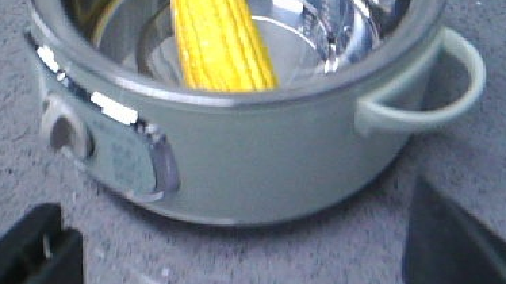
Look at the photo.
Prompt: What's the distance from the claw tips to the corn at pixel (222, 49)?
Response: 10.3 inches.

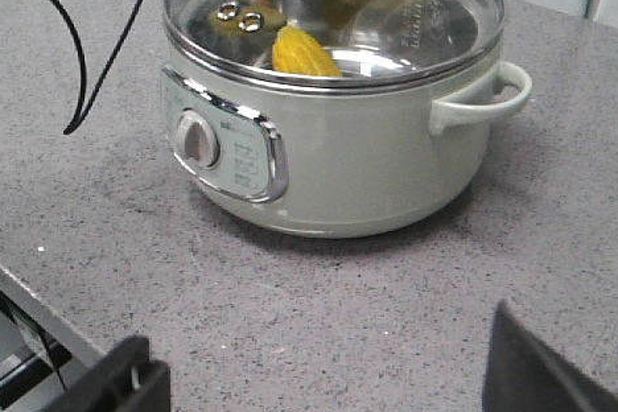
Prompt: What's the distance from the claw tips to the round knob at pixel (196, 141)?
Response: 12.6 inches.

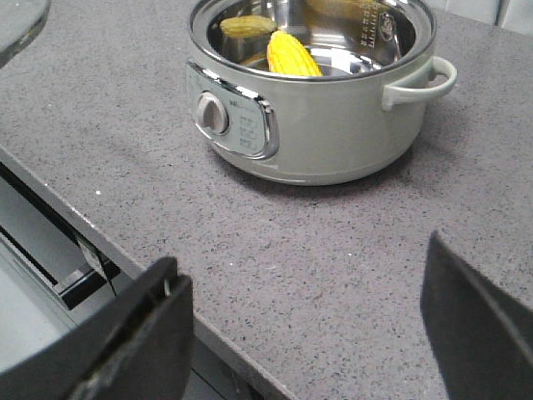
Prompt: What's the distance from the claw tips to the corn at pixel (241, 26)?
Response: 17.7 inches.

